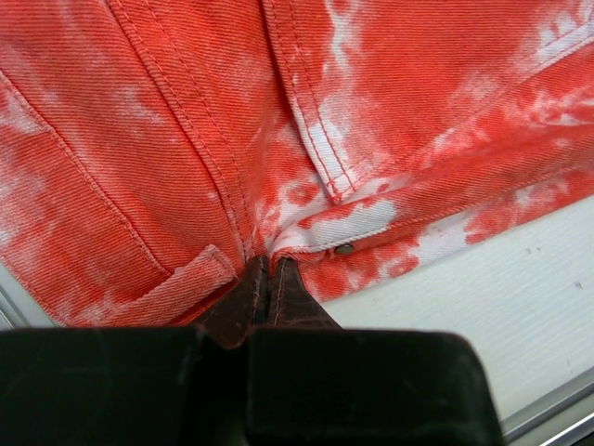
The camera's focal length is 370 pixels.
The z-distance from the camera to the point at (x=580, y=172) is 6.3 in.
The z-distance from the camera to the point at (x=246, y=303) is 3.7 in.
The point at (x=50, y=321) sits 5.9 in from the camera.
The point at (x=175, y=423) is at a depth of 1.3 in.
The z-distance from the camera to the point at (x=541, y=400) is 7.4 in.
